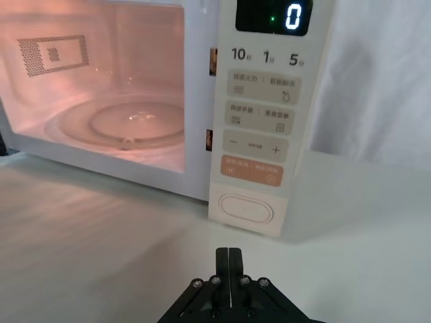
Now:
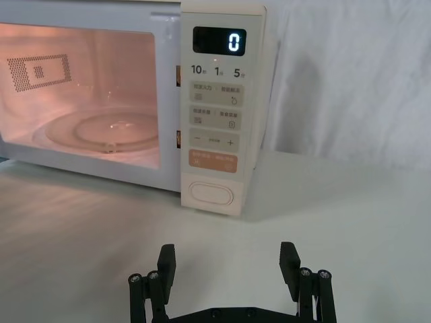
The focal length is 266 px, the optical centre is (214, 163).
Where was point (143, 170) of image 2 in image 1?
[165, 173]
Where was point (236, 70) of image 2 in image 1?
[293, 57]
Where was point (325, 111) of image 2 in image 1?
[375, 106]
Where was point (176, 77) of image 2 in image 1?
[209, 63]
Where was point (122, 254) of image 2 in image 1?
[138, 280]
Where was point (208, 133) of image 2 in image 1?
[248, 136]
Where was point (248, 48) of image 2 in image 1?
[313, 26]
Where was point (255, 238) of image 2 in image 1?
[298, 266]
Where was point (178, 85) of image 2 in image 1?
[213, 74]
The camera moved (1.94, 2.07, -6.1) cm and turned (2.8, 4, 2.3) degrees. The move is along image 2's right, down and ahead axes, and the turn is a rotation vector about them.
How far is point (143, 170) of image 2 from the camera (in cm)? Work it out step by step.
Match in image 1: (165, 173)
Lens distortion: small
With the camera's turn undone = (165, 173) rotated by (-2.8, -4, -2.3) degrees = (146, 189)
Parallax in y = 189 − 170 = 19 px
Pixels from centre = 189 − 163 = 26 px
Depth = (focal length × move down − pixels from centre × move ahead) ÷ parallax = (266 × 2.07 − 26 × (-6.1)) ÷ 19 = (550.62 − (-158.6)) ÷ 19 = 709.22 ÷ 19 = 37.3 cm
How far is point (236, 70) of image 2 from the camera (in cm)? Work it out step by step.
Match in image 1: (293, 57)
Lens distortion: small
With the camera's turn undone = (293, 57) rotated by (-2.8, -4, -2.3) degrees = (268, 71)
Parallax in x = 268 − 236 = 32 px
Pixels from centre = 268 − 214 = 54 px
Depth = (focal length × move right − pixels from centre × move ahead) ÷ parallax = (266 × 1.94 − 54 × (-6.1)) ÷ 32 = (516.04 − (-329.4)) ÷ 32 = 845.44 ÷ 32 = 26.4 cm
